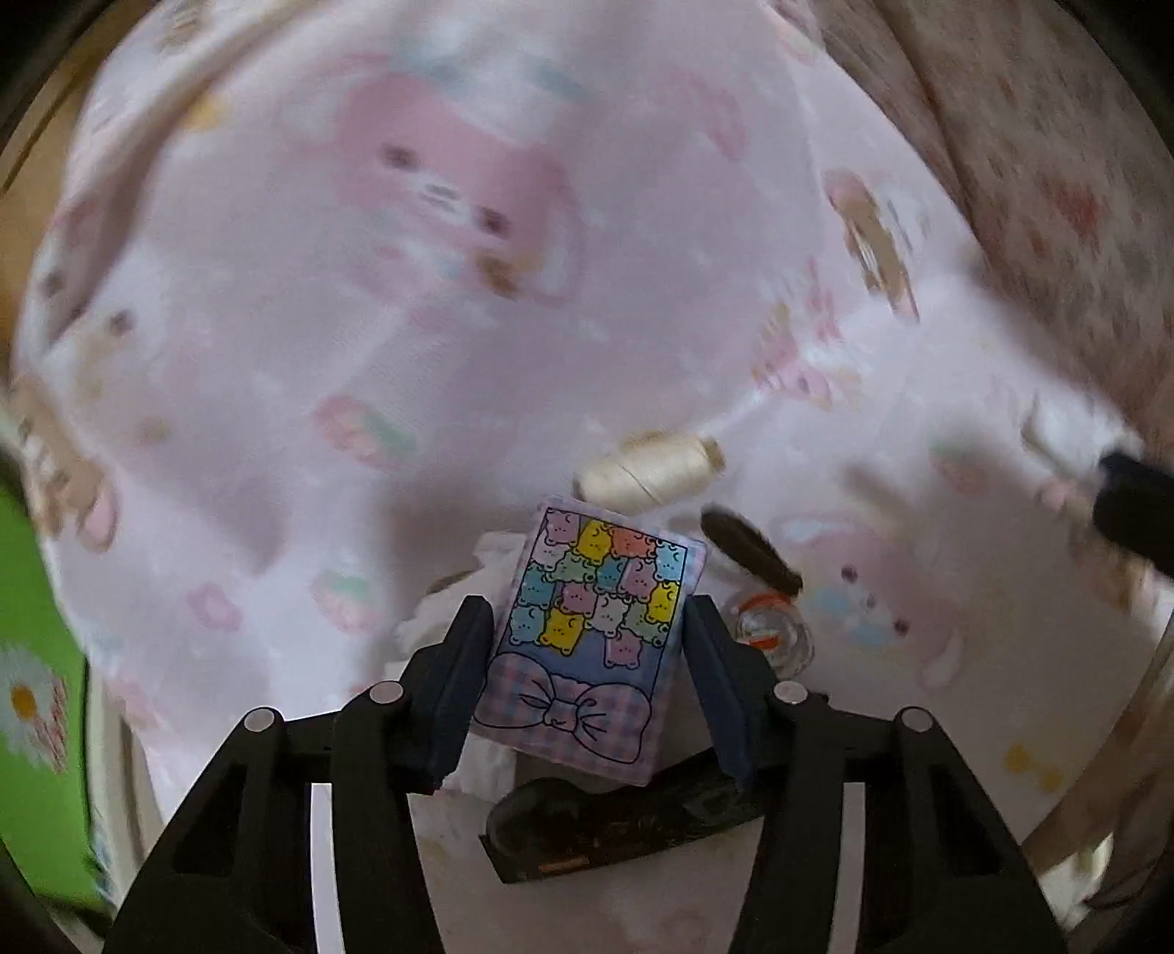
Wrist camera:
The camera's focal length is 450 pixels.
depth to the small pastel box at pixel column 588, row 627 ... 0.110 m.
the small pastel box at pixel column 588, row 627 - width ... 0.046 m.
